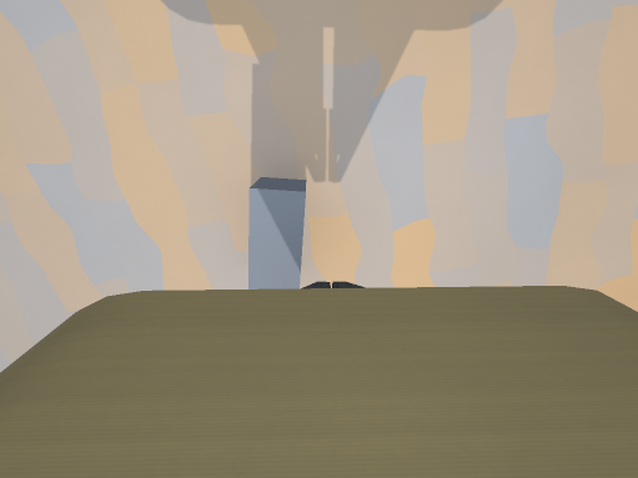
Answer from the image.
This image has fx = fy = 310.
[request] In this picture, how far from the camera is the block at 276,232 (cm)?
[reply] The depth is 10.7 cm.
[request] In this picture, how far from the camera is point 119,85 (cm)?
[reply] The depth is 11.4 cm.
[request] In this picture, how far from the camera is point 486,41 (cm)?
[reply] The depth is 11.5 cm.
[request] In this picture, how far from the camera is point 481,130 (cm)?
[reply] The depth is 12.5 cm.
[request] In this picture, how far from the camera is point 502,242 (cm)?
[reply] The depth is 14.1 cm.
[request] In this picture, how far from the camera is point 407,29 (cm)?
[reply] The depth is 11.2 cm.
